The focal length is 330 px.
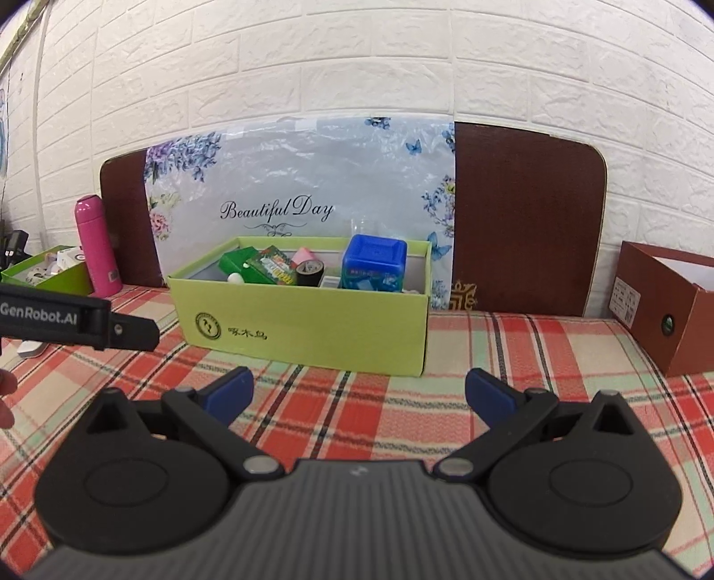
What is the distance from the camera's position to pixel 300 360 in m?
0.329

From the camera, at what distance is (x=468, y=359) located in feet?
1.079

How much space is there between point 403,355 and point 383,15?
0.424 meters

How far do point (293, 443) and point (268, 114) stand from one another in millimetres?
413

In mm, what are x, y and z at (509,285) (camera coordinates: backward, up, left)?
(-414, 5, -204)

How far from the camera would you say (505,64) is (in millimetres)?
324

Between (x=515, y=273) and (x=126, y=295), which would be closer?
(x=515, y=273)

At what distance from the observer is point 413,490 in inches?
1.96

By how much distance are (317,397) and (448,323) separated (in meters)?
0.190

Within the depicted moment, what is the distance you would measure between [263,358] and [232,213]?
0.757 feet

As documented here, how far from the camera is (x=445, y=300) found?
0.441 meters

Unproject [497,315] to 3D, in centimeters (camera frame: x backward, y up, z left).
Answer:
(-40.8, -3.5, -18.3)

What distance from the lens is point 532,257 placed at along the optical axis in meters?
0.392

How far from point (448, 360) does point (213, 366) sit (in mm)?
249

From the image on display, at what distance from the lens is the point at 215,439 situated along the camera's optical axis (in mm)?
63

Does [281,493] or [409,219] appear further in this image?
[409,219]

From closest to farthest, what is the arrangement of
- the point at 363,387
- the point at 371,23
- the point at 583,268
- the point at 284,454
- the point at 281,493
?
the point at 281,493, the point at 284,454, the point at 363,387, the point at 371,23, the point at 583,268

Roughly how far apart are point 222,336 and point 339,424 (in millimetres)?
166

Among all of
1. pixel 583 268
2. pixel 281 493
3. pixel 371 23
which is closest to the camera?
pixel 281 493

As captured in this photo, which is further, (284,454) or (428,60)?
(428,60)

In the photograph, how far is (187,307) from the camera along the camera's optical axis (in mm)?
335

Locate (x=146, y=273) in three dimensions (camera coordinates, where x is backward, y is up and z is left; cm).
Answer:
(-54.0, 2.9, 40.2)

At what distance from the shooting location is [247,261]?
35.0cm
